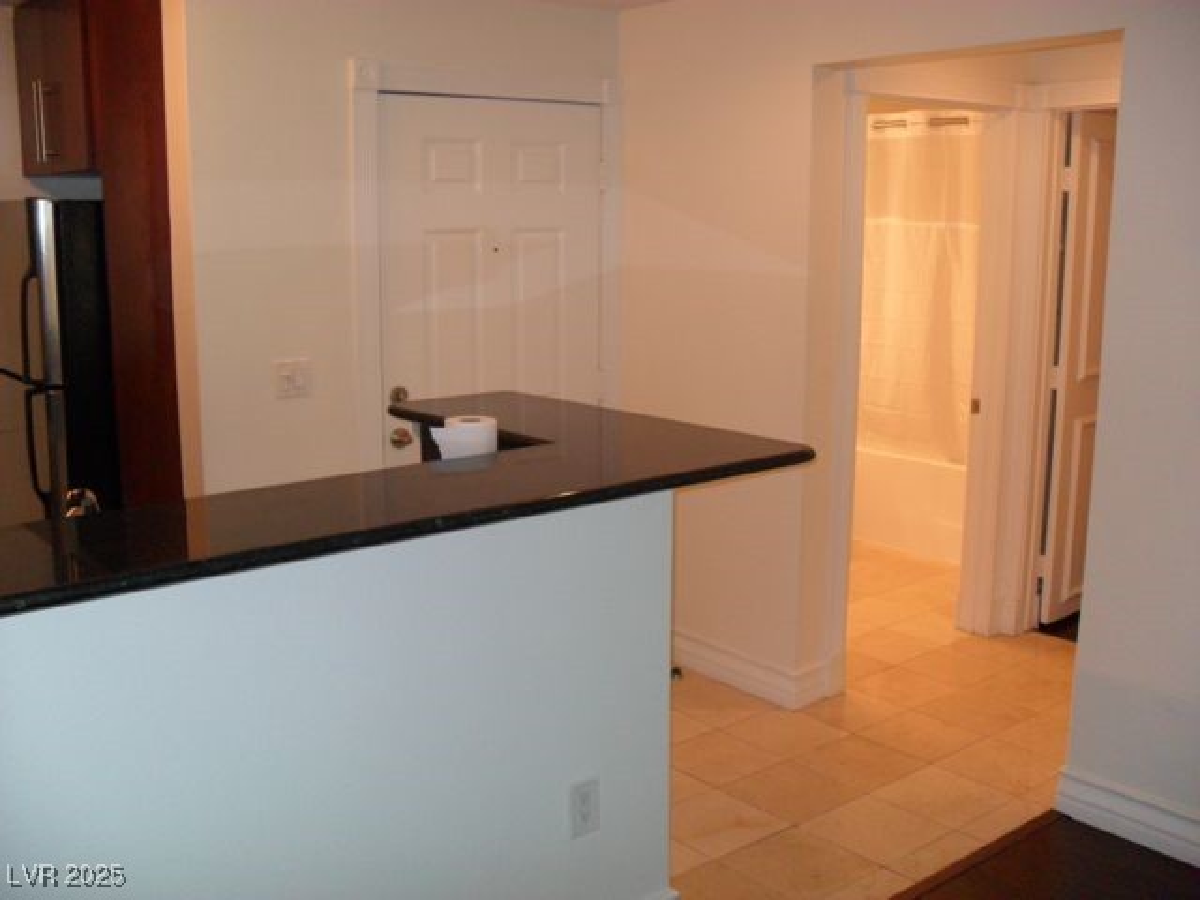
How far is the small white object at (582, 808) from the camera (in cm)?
252.9
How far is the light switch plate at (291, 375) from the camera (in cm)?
372.1
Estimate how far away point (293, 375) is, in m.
3.714
